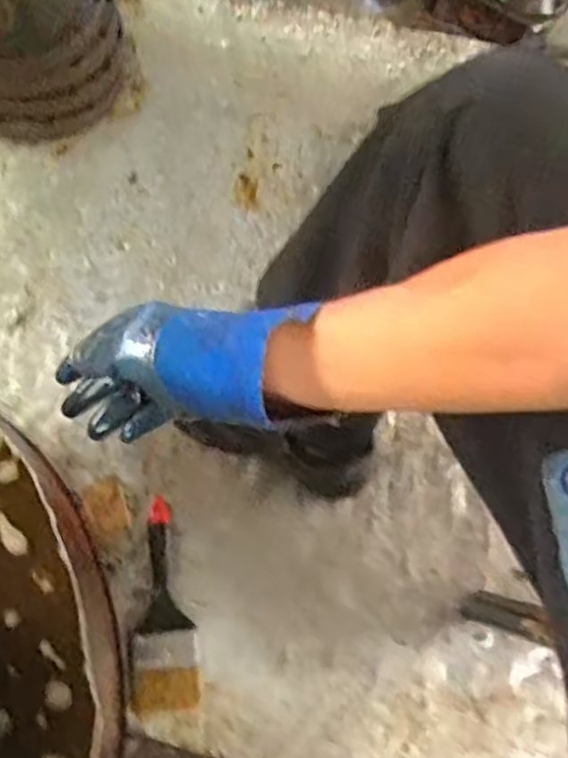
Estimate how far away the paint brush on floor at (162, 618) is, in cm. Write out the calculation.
Edges: (158, 496), (166, 713)
Physical size ≈ 23.1 cm
Size in the image = sqrt((166 - 158)^2 + (713 - 496)^2) = 217 px
Focal length ≈ 700 px
Distance from the camera = focal length * physical size / size in the image = 700 * 23.1 / 217 = 74.5 cm
